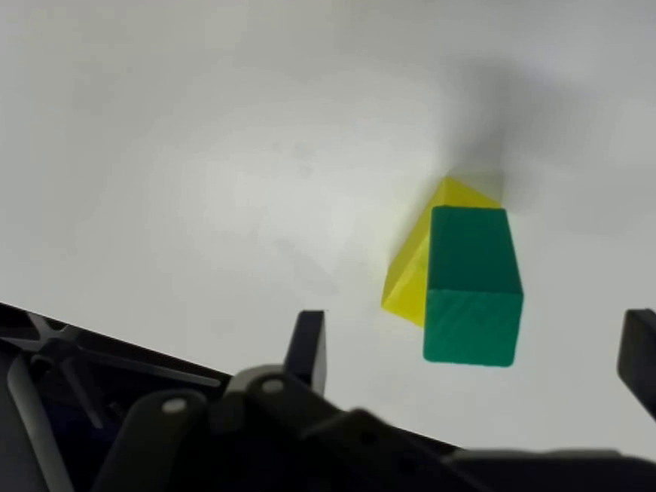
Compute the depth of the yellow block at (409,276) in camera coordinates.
~236 mm.
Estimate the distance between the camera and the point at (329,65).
~228 mm.
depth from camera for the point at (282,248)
~276 mm.
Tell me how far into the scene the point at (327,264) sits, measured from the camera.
~277 mm.
